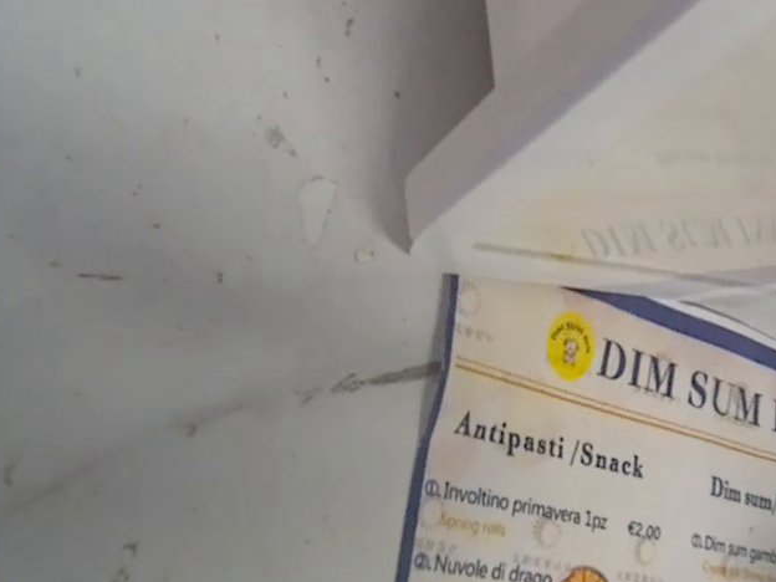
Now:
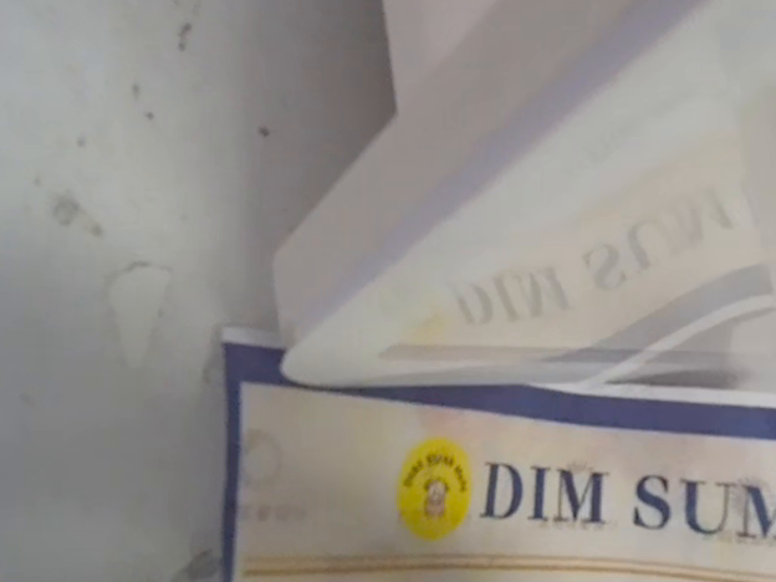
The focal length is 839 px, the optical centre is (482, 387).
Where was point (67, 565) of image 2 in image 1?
[269, 368]
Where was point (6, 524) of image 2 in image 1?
[236, 336]
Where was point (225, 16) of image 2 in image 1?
[375, 14]
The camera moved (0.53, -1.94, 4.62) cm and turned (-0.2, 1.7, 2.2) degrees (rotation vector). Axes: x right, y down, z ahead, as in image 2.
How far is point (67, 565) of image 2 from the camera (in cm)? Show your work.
In image 1: (269, 368)
Lens distortion: small, but non-square pixels can throw off triangulation
Depth by eye ≈ 8.9 cm
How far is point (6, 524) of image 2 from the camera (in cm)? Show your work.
In image 1: (236, 336)
Lens distortion: small, but non-square pixels can throw off triangulation
Depth by eye ≈ 8.6 cm
